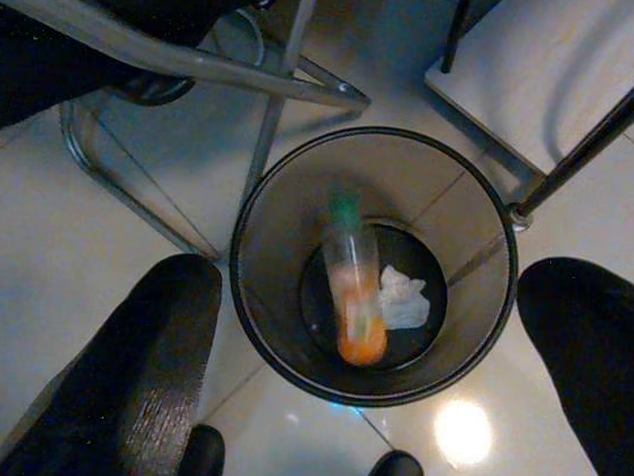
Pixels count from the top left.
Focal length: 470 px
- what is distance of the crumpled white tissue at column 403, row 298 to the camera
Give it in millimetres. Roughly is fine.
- It's about 594 millimetres away.
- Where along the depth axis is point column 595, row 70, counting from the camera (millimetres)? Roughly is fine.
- Roughly 600 millimetres from the viewpoint.
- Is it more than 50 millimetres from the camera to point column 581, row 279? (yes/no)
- yes
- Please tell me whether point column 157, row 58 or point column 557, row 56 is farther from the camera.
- The farther one is point column 557, row 56.
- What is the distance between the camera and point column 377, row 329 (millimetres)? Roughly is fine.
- 536 millimetres from the camera.
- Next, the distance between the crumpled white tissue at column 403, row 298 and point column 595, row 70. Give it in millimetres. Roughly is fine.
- The distance is about 396 millimetres.
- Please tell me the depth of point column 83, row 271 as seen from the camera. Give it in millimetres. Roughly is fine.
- The depth is 662 millimetres.
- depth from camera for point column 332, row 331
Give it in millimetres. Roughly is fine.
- Its depth is about 572 millimetres.
